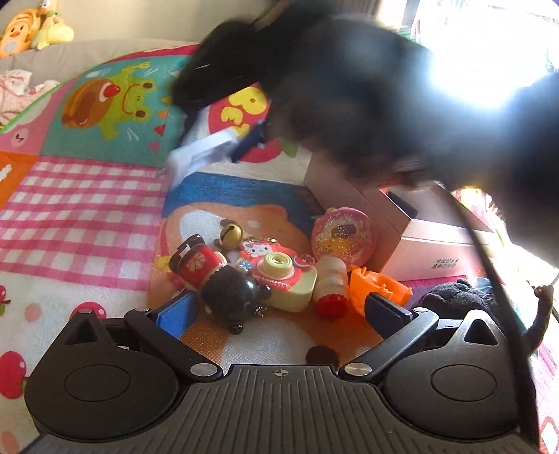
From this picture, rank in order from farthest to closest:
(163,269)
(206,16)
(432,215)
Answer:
(206,16), (432,215), (163,269)

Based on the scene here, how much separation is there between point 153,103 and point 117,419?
355mm

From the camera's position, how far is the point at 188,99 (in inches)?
6.43

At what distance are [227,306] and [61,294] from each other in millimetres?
115

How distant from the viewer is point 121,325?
81 millimetres

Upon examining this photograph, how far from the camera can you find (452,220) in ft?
1.07

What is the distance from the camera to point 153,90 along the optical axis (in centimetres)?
28.8

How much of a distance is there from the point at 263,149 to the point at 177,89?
8.10 inches

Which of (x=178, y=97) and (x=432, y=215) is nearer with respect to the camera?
(x=178, y=97)

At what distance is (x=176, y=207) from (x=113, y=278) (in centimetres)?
10.4

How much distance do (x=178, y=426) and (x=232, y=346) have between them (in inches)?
4.19

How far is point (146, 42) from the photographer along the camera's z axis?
0.67m

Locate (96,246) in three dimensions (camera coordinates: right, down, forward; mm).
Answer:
(-143, 11, 166)

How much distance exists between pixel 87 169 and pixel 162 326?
0.858ft

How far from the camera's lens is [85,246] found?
0.16 meters

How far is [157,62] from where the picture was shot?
0.29 meters

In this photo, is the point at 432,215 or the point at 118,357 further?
the point at 432,215

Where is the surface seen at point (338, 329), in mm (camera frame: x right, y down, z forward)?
(41, 69, 172)

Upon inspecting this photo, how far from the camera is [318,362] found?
0.15 meters

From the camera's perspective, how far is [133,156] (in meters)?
0.28

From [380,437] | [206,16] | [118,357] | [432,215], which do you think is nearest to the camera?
[380,437]

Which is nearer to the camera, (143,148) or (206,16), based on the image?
(143,148)

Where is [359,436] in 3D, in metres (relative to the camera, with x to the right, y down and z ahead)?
(0.015, 0.040, 0.038)
